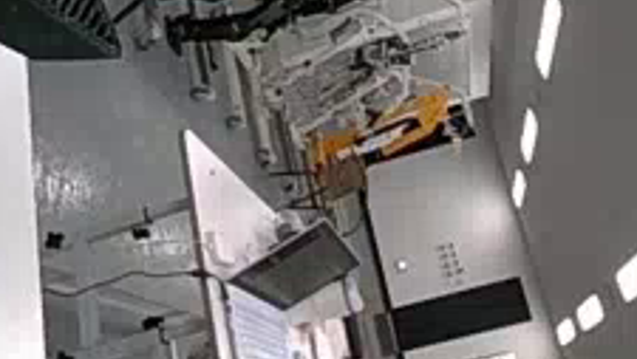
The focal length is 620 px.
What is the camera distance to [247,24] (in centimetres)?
343.1

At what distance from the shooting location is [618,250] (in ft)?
17.45

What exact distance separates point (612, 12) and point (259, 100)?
265.4 cm

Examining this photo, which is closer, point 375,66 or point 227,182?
point 227,182

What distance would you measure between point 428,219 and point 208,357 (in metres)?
7.24

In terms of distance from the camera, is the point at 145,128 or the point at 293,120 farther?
the point at 293,120

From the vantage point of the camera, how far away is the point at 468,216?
331.78 inches

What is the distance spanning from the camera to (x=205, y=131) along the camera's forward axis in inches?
144.88

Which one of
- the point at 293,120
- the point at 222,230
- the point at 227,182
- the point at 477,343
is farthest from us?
the point at 477,343

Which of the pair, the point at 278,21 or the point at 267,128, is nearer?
the point at 278,21

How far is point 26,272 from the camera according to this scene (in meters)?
0.55

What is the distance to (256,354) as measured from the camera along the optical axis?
47.46 inches

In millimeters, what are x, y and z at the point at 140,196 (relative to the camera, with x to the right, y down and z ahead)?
(-743, 75, 2608)

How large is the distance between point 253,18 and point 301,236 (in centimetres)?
245.9

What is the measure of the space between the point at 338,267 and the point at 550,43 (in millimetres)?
5034

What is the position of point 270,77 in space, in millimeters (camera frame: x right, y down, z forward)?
(-394, -841, 5226)

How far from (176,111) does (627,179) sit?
3470 mm

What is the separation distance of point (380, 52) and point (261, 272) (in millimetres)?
3634

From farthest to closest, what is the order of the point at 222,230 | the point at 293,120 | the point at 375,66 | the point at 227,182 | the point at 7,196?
1. the point at 293,120
2. the point at 375,66
3. the point at 227,182
4. the point at 222,230
5. the point at 7,196

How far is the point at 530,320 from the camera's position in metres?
8.36

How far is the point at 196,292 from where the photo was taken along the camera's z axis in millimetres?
2863

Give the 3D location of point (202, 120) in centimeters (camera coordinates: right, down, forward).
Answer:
(-68.1, -34.5, 370.1)

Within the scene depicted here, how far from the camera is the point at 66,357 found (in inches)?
48.14
